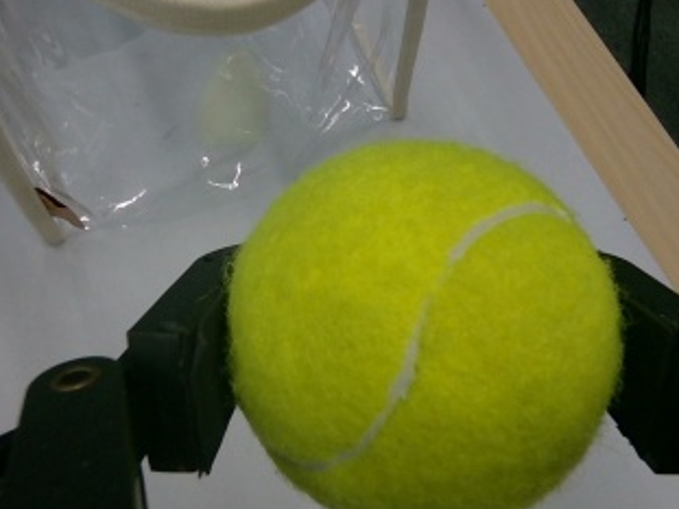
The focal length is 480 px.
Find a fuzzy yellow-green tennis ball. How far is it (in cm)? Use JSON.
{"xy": [424, 311], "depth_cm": 6.0}
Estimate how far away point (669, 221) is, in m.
0.355
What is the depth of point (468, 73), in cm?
35.5
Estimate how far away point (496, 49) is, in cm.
36.7
